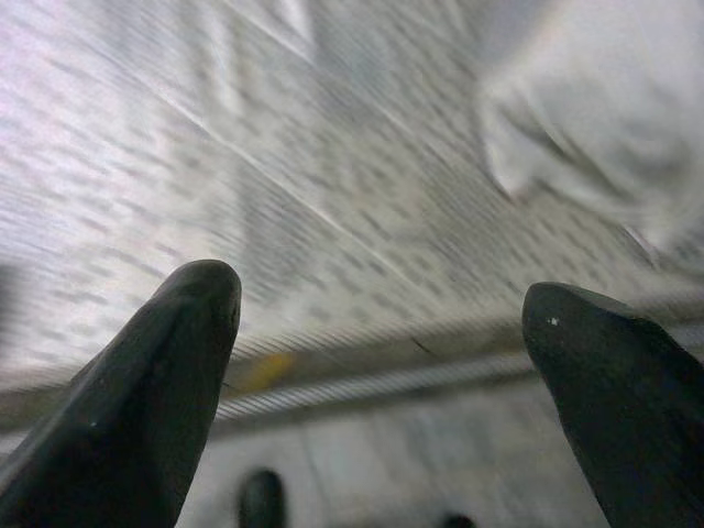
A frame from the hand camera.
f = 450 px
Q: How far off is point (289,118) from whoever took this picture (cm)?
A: 34.0 cm.
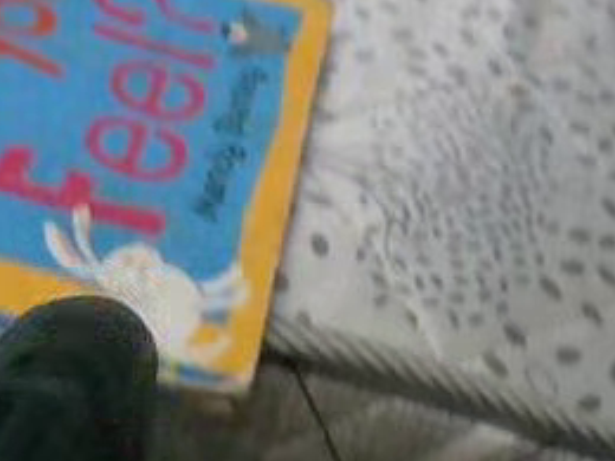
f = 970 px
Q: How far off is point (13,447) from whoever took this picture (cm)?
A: 7.0 cm.
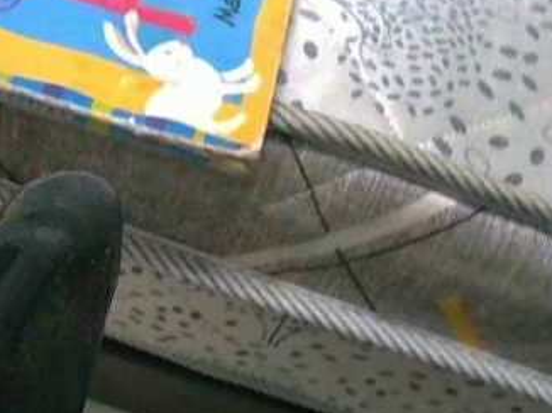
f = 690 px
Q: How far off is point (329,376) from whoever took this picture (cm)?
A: 33.2 cm.
